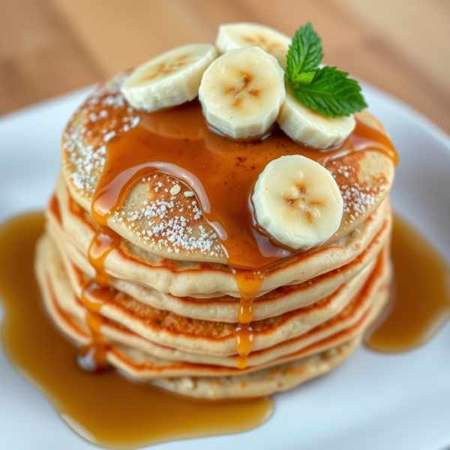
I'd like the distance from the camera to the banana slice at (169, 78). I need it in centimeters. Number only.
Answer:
28.2
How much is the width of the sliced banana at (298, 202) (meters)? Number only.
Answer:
0.030
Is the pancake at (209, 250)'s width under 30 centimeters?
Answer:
Yes
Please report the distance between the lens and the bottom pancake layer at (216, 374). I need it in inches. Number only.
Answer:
11.7
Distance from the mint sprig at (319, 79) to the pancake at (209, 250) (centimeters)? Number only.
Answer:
7.1
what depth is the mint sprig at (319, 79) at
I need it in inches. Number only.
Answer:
11.2
